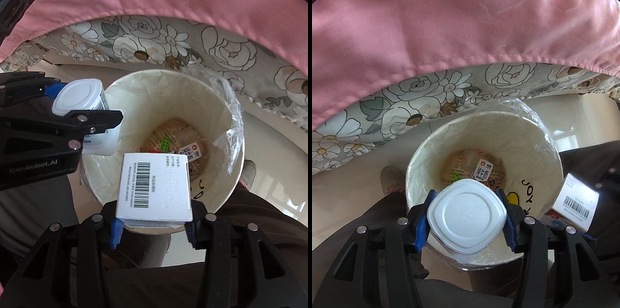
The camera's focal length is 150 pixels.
I'd like to know the distance between the bin at x=221, y=113 and the box at x=155, y=187.
142 mm.

Looking at this photo, is the box at x=155, y=187 or the spot at x=139, y=117 farther from where the picture was taken?
The spot at x=139, y=117.

Give me the range from the camera to the bin at x=221, y=113.
169 mm.

how far the spot at x=245, y=46 from the spot at x=139, y=117
281 mm.

How far away from the viewer does the spot at x=120, y=158 sit?
325 mm.

Guess how far the spot at x=62, y=168 is from the lens.
66 mm.

